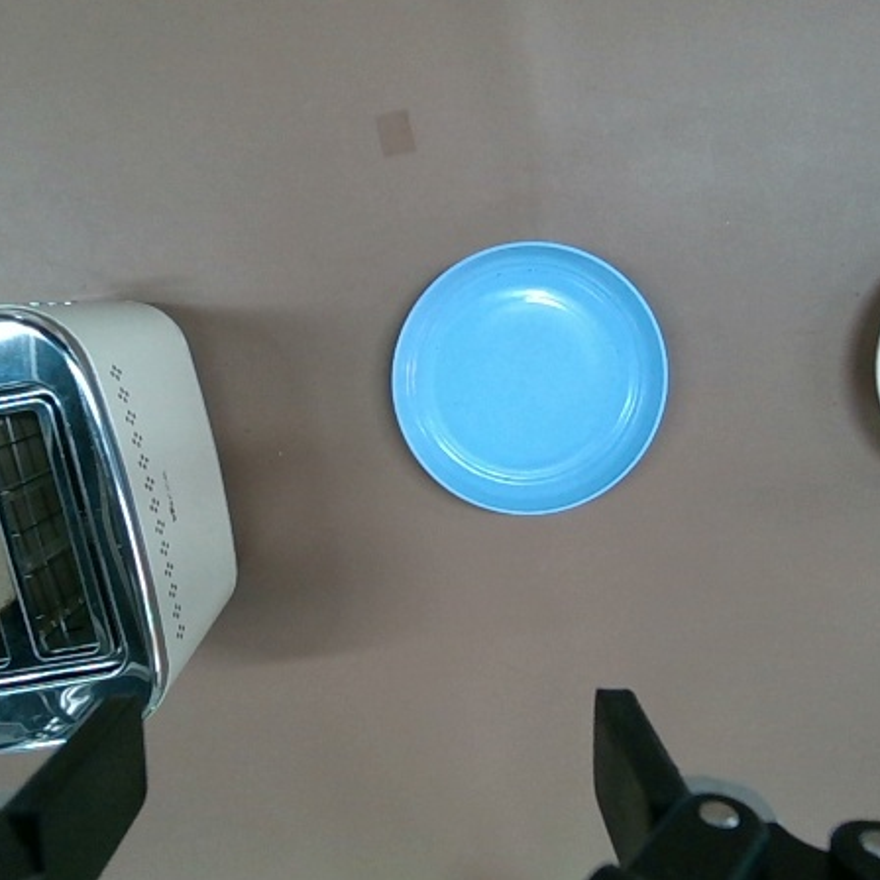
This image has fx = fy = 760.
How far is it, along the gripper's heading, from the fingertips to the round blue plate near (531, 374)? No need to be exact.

The round blue plate near (531, 374) lies ahead of the gripper tips, along the gripper axis, by 41 centimetres.

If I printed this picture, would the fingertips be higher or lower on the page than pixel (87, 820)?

The fingertips are higher in the picture.

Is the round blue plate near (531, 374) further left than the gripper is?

No.

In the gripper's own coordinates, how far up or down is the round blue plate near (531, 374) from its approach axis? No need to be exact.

In the wrist camera image, the vertical offset of the round blue plate near (531, 374) from the gripper's pointing line is 6 centimetres up.

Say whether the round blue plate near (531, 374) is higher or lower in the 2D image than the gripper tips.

The round blue plate near (531, 374) is higher in the 2D image.

